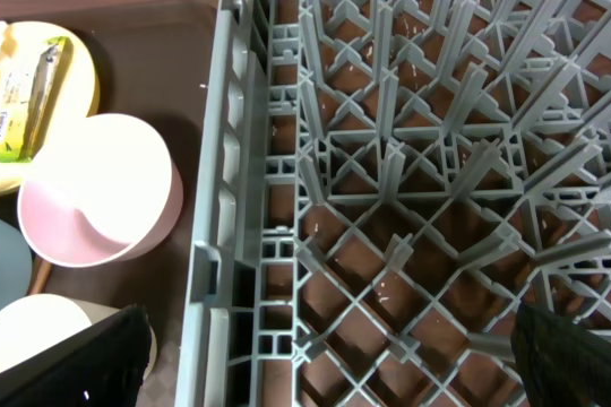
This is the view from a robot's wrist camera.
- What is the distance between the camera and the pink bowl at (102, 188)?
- 31.1 centimeters
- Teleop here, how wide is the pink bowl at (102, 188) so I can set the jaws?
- 11.9 centimeters
